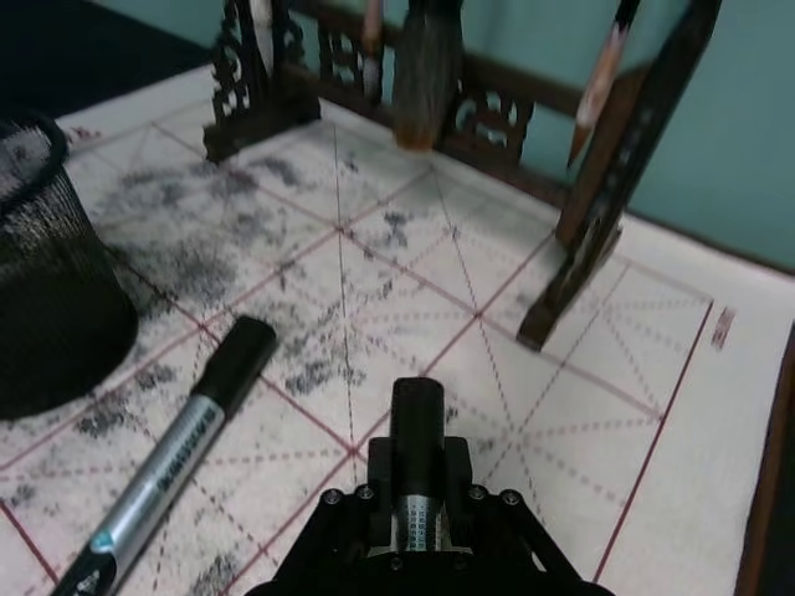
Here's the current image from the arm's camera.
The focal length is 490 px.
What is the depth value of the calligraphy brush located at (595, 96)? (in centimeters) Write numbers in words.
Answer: Twenty centimetres
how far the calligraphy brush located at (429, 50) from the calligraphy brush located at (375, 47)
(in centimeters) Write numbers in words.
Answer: Five centimetres
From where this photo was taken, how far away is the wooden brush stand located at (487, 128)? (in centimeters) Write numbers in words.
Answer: Twenty-five centimetres
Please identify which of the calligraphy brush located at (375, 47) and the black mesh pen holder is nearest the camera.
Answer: The black mesh pen holder
